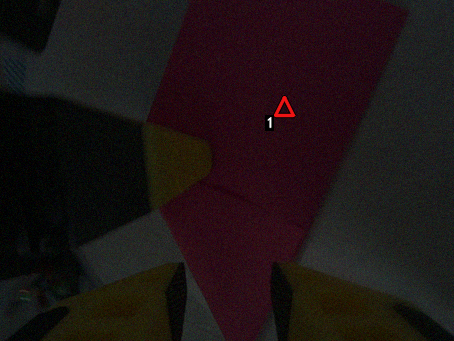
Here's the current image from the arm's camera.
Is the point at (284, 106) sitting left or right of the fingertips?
Right
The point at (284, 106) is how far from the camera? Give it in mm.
143 mm
